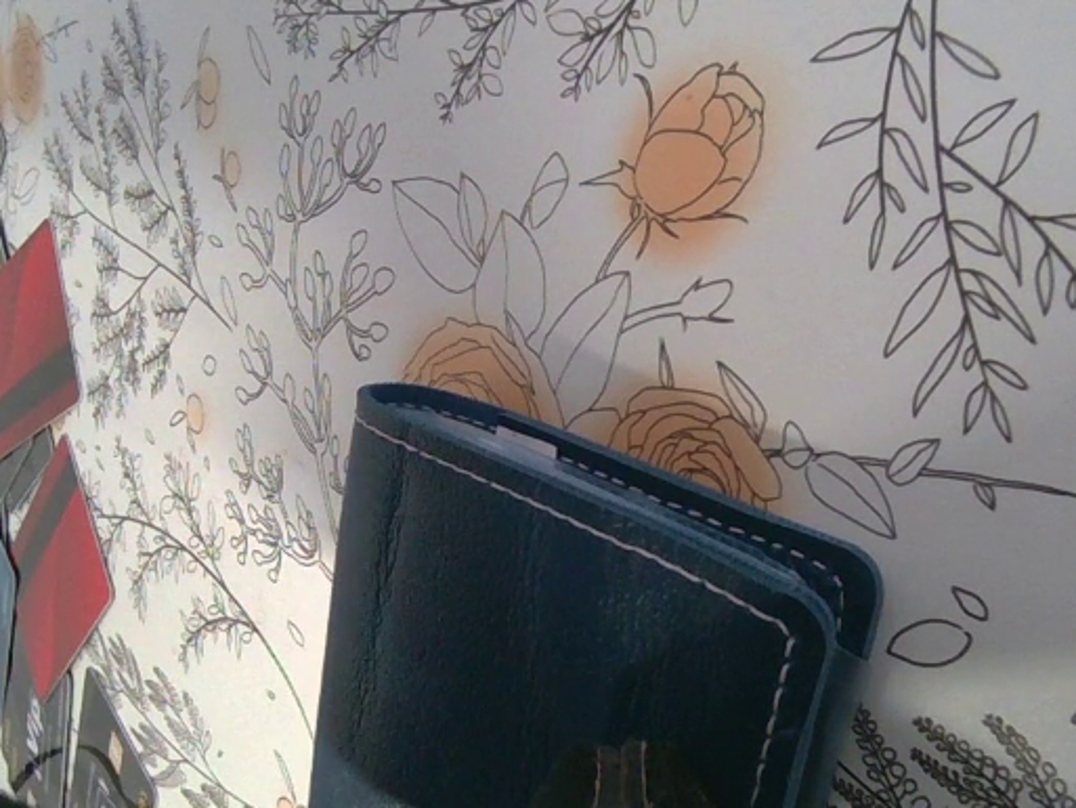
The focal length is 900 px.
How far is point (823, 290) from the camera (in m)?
0.094
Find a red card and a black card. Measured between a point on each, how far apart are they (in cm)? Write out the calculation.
Red card: at (66, 582), depth ≈ 27.2 cm
Black card: at (110, 781), depth ≈ 26.2 cm
Gap in the image plane ≈ 6.0 cm
Depth gap = 27.2 - 26.2 = 1.0 cm
Straight-line distance = sqrt(gap in the image plane^2 + depth gap^2) = sqrt(6.0^2 + 1.0^2) = 6.1 cm
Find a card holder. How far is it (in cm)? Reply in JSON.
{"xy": [577, 607], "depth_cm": 9.9}
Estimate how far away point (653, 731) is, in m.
0.094
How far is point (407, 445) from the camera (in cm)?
11.3
